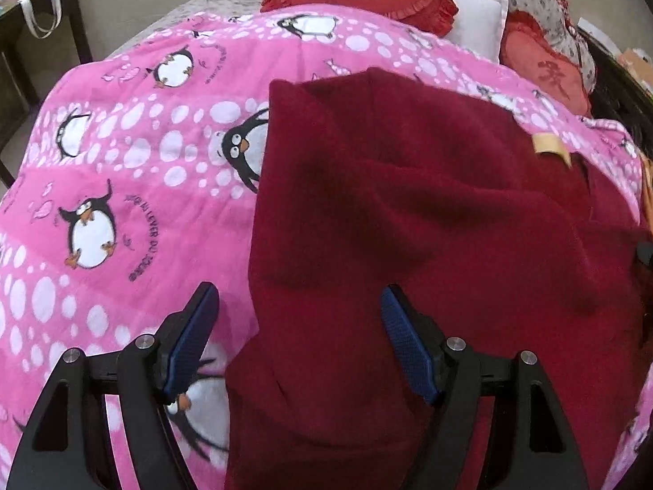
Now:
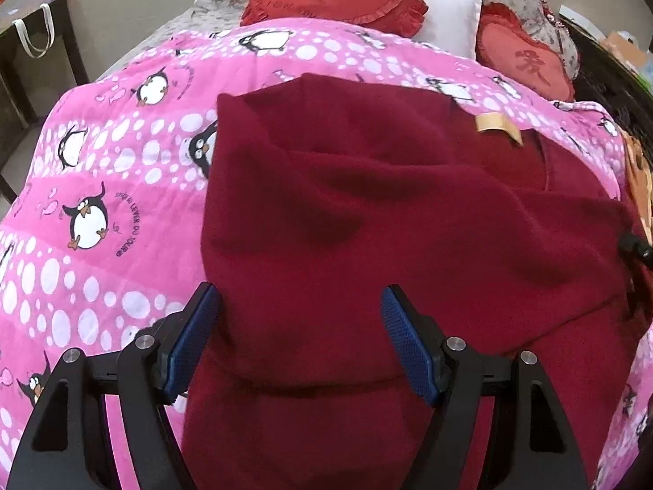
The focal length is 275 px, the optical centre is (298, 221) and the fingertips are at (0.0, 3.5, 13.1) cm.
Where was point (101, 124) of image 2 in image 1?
[108, 108]
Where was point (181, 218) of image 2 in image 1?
[212, 233]
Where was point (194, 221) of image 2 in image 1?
[229, 239]
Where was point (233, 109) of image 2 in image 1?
[292, 99]
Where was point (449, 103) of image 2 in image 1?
[510, 119]
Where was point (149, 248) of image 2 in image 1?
[172, 272]
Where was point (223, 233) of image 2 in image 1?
[278, 256]
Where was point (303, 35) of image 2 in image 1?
[351, 24]
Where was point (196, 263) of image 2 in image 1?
[233, 295]
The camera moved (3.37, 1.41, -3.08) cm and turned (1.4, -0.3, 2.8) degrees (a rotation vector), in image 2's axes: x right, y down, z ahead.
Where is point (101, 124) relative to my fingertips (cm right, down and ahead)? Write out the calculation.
Same point in image 1: (108, 108)
Lens distortion: too large to triangulate
Estimated depth ≈ 20.3 cm
Right of the camera ≈ -19.1 cm
Down from the camera ≈ -9.4 cm
From the fingertips = (right, down, depth) − fingertips = (-19.1, -9.4, 20.3) − (0.0, 3.5, 13.1) = (-19.1, -12.9, 7.2) cm
Between the fingers? no
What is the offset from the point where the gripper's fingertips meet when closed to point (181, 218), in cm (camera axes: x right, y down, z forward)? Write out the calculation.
Same point in image 1: (212, 233)
Lens distortion: too large to triangulate
Estimated depth ≈ 16.7 cm
Right of the camera ≈ -7.6 cm
Down from the camera ≈ -0.3 cm
From the fingertips = (right, down, depth) − fingertips = (-7.6, -0.3, 16.7) − (0.0, 3.5, 13.1) = (-7.6, -3.8, 3.6) cm
Between the fingers? no
